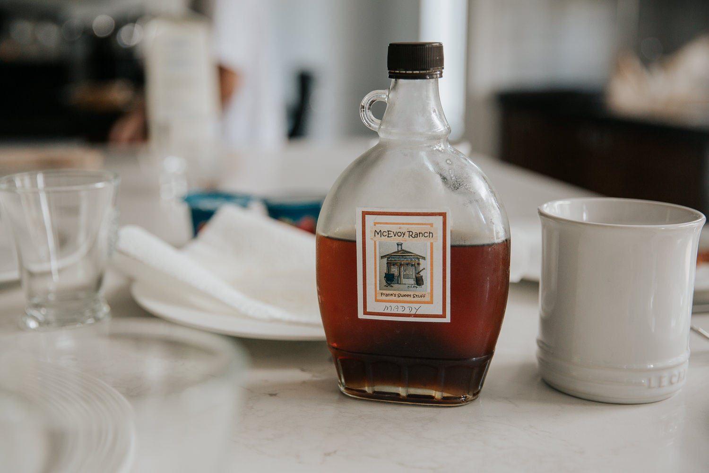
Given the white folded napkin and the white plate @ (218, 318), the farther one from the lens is the white folded napkin.
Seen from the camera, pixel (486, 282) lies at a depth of 20.6 inches.
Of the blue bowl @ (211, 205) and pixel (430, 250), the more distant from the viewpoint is the blue bowl @ (211, 205).
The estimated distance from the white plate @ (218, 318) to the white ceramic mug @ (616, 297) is 9.1 inches.
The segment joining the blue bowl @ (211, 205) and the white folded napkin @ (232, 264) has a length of 3.9 inches.
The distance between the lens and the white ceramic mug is 20.6 inches.
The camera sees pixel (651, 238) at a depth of 20.2 inches.
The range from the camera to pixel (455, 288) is 20.6 inches.
